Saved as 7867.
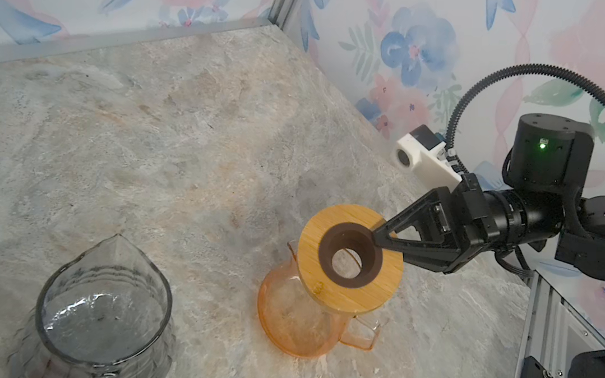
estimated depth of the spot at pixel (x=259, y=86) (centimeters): 64.7
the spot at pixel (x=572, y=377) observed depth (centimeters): 42.2
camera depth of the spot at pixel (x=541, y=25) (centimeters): 55.1
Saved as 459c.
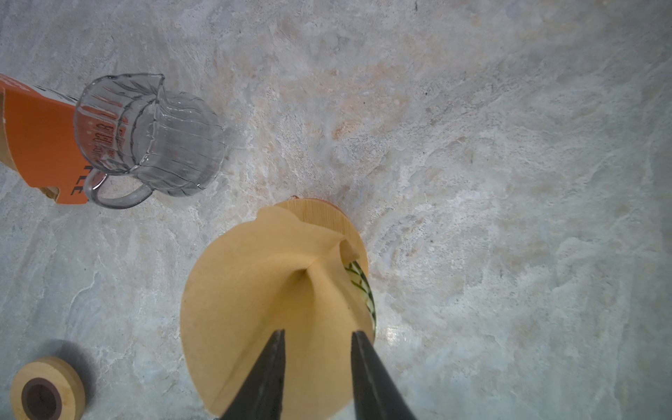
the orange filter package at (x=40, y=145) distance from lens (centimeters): 22.0
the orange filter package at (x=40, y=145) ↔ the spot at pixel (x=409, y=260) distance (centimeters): 38.3
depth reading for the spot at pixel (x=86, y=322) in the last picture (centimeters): 32.1
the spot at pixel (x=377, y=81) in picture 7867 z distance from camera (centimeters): 76.4
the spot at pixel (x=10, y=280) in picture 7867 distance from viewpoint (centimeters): 34.7
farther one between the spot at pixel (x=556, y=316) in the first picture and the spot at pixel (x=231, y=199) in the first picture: spot at pixel (x=556, y=316) in the first picture
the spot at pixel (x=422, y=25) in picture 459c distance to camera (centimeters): 25.1
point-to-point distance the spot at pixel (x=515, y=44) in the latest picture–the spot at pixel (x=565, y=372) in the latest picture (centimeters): 32.8
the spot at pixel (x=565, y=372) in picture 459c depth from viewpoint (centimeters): 25.2
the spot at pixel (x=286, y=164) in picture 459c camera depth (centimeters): 27.7
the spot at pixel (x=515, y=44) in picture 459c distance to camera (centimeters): 24.2
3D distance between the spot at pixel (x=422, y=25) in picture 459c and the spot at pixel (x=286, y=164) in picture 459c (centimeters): 20.3
